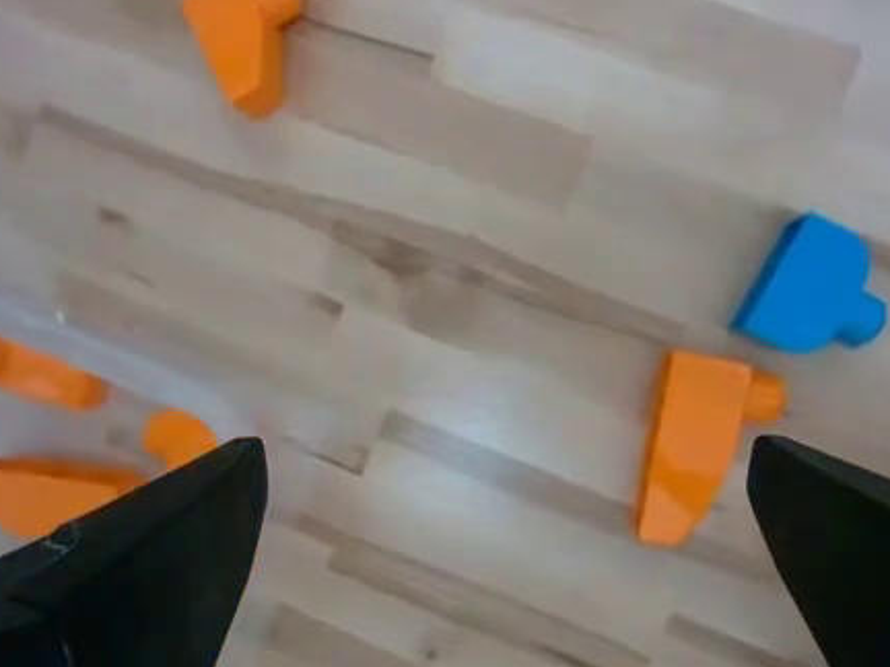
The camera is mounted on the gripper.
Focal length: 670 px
Is the blue block at (x=808, y=309) less or more of a hazard to an arm working on the right side of the view than to one on the left?
[A] more [B] less
[A]
The blue block at (x=808, y=309) should sit in the middle of the final image. Trimming is not allowed, only adding canvas: which side, left or right?
[A] left [B] right
[B]
With x growing to the right, is centre_x minus the orange block at (x=713, y=394)'s x greater than zero?
[A] no [B] yes
[A]
